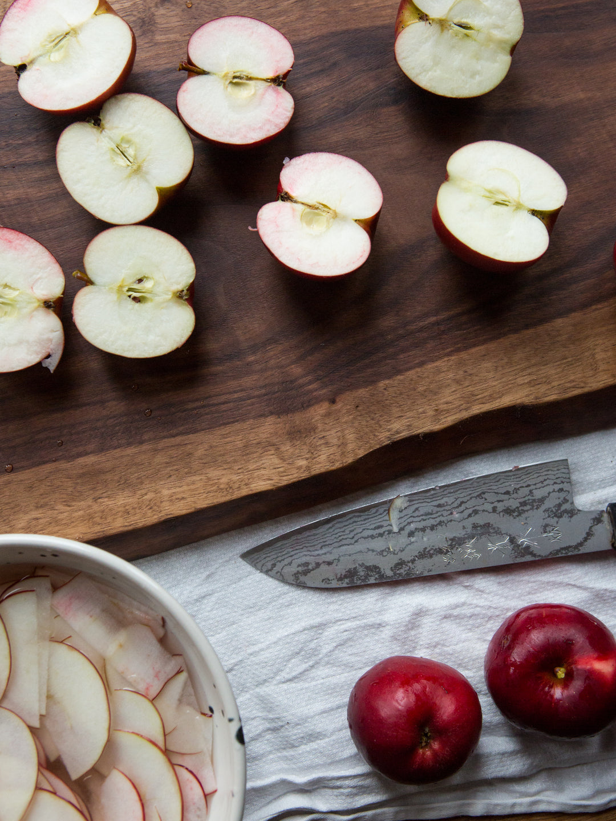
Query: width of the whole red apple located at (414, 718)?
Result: Around 6.6 cm across.
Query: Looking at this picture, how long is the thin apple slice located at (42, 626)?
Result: around 6.5 cm
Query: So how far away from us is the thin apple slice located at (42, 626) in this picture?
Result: About 46.2 cm from the camera.
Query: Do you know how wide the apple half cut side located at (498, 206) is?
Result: Approximately 6.6 cm.
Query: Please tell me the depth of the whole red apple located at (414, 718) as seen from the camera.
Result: Around 47.8 cm.
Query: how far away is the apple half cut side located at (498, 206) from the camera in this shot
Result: It's about 50.3 cm away.
